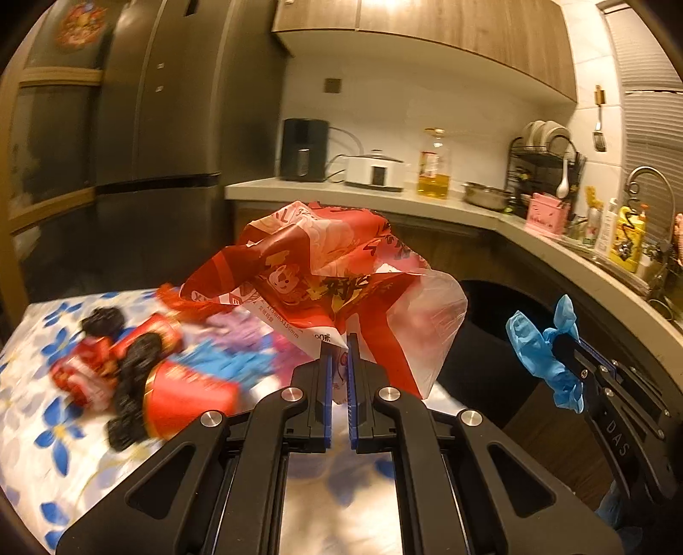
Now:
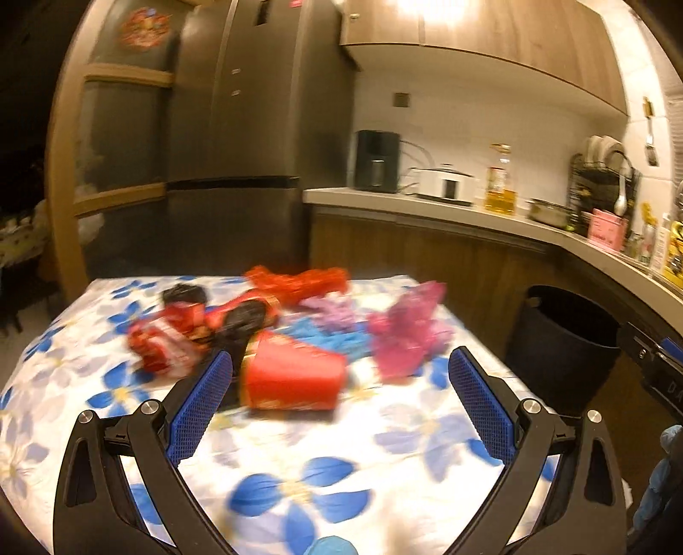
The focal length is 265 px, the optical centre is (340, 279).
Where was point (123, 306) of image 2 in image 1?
[53, 335]
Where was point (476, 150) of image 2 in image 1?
[409, 135]
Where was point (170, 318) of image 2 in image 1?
[83, 355]
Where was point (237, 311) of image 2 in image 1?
[134, 347]
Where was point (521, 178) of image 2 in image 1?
[456, 162]
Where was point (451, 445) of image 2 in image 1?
[358, 468]
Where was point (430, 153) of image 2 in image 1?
[359, 139]
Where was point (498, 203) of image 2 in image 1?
[430, 187]
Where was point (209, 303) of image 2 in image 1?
[127, 325]
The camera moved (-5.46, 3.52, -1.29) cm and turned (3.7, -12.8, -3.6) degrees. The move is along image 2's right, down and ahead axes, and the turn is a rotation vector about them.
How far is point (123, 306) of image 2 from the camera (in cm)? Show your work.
Same point in image 1: (53, 335)
Lens distortion: too large to triangulate
Depth: about 34.0 cm
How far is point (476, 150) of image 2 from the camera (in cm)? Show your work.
Same point in image 1: (409, 135)
Lens distortion: too large to triangulate
Depth: about 116.4 cm
